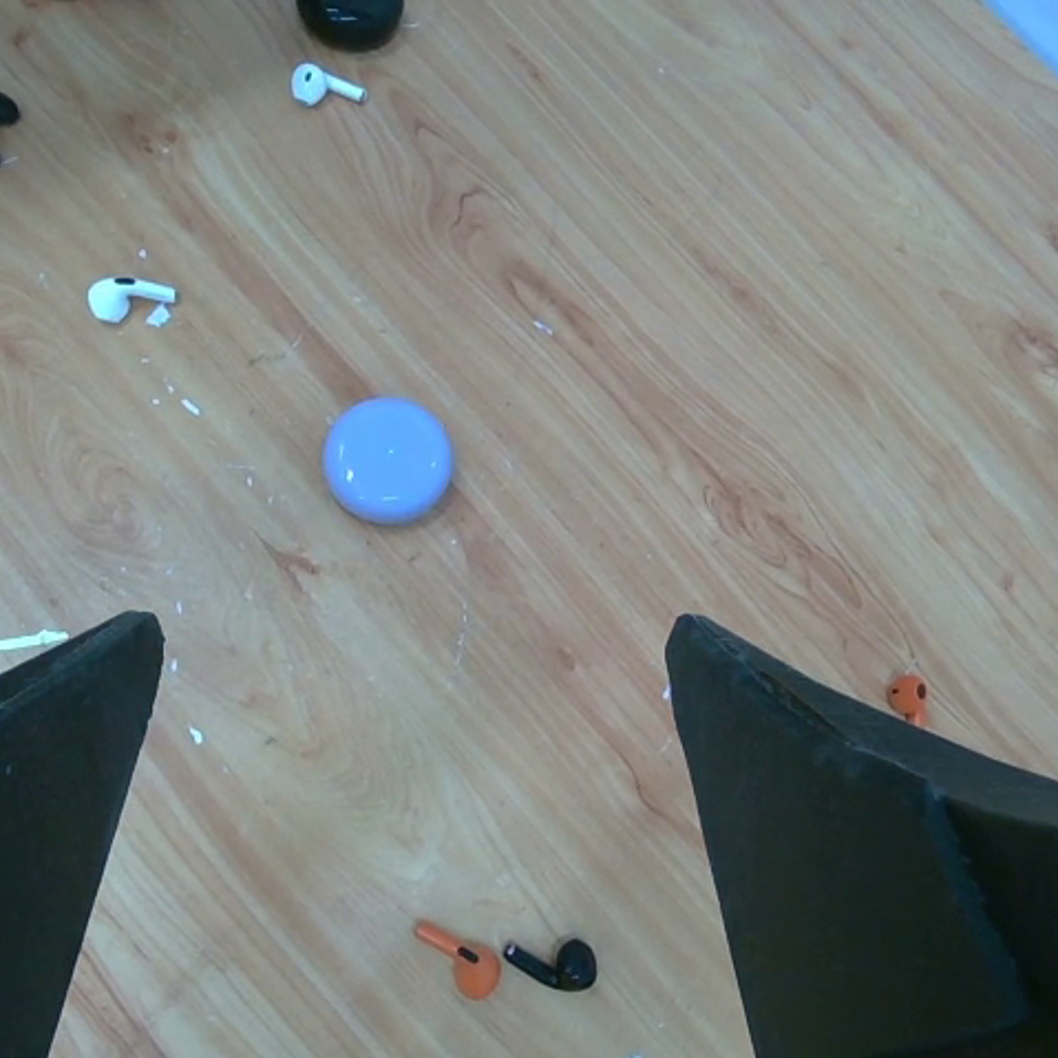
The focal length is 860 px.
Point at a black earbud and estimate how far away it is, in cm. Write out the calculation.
Location: (575, 966)
Edges: (511, 965), (595, 965)
Apparent size = 595 - 511 = 84 px
Real size: about 3.0 cm
Depth = focal length * real size / apparent size = 860 * 3.0 / 84 = 30.7 cm
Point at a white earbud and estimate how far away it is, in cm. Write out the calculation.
Location: (109, 297)
Edges: (92, 307), (157, 284)
Apparent size = sqrt((157 - 92)^2 + (307 - 284)^2) = 69 px
Real size: about 2.6 cm
Depth = focal length * real size / apparent size = 860 * 2.6 / 69 = 32.4 cm
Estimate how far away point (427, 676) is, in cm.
32.4
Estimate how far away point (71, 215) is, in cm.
34.9
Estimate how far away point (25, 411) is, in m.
0.324
